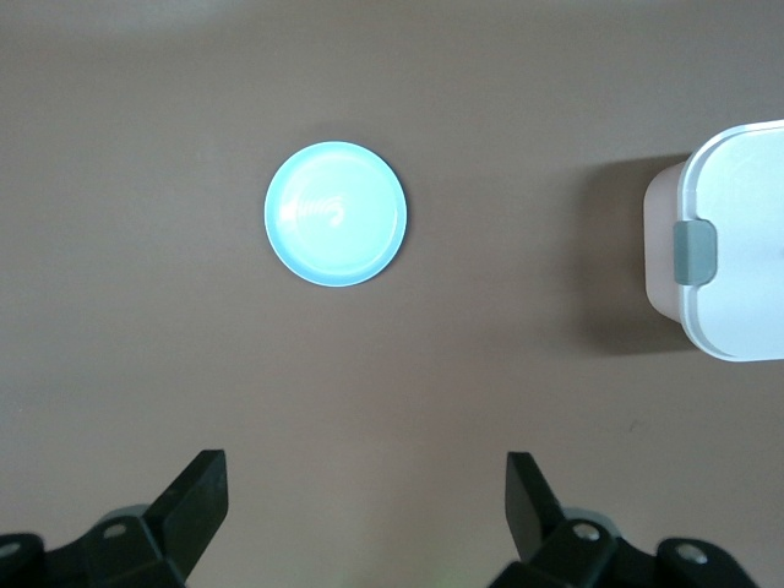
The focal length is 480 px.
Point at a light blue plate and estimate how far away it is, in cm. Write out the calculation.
Location: (336, 202)
Edges: (335, 142), (335, 286)
Size in the image = 286 - 142 = 144 px
Physical size ≈ 18.4 cm
Depth = focal length * physical size / size in the image = 480 * 18.4 / 144 = 61.3 cm
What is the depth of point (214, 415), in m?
0.676
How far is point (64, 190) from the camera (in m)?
0.640
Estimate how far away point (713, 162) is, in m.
0.457
